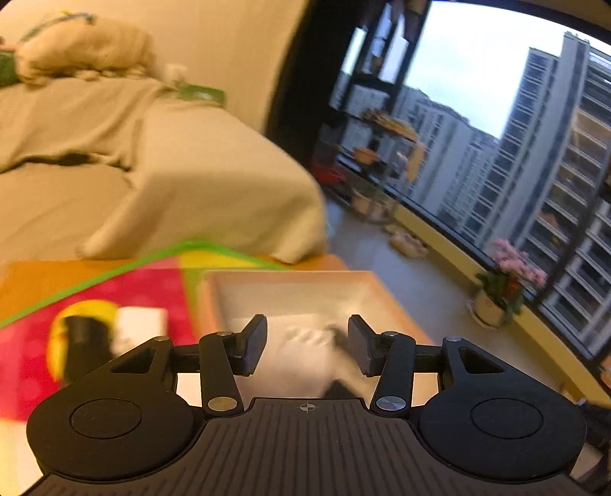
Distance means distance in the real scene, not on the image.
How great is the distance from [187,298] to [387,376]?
27.4 centimetres

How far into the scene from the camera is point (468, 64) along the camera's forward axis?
5.936ft

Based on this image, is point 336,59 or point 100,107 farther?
point 336,59

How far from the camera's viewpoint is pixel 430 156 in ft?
7.59

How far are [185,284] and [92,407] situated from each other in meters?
0.28

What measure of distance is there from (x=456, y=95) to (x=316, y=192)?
2436mm

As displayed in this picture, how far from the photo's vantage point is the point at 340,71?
2.835 ft

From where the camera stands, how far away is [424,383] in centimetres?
24.2

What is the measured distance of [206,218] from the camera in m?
0.35

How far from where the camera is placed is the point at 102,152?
65.7cm

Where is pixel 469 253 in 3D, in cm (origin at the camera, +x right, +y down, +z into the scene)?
(121.0, 1.2, 187.3)

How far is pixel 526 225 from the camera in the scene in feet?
5.90

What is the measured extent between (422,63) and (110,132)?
2670mm

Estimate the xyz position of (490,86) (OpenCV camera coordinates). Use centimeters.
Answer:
(155.6, -140.5, 174.0)

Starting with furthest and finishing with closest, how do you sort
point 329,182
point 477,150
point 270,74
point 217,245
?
point 329,182
point 477,150
point 270,74
point 217,245

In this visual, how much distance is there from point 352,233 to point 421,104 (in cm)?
147.4

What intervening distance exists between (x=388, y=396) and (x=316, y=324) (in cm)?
26.1

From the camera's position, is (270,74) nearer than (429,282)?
Yes

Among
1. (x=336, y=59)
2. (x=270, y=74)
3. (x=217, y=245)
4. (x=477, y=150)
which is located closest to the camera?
(x=217, y=245)

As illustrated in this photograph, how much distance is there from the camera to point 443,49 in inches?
75.98

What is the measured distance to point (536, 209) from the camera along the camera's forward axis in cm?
171.9

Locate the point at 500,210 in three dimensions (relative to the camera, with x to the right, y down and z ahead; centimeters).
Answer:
(160.9, -34.7, 195.4)

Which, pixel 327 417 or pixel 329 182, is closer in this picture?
pixel 327 417
